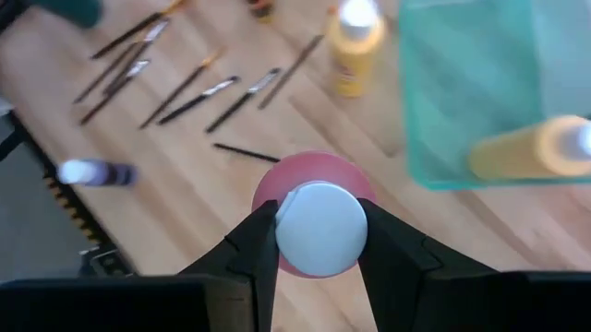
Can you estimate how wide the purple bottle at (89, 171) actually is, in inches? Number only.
1.2
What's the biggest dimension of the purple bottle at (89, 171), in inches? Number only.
3.9
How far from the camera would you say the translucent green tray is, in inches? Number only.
14.9
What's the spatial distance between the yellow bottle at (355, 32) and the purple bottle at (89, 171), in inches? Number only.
12.9
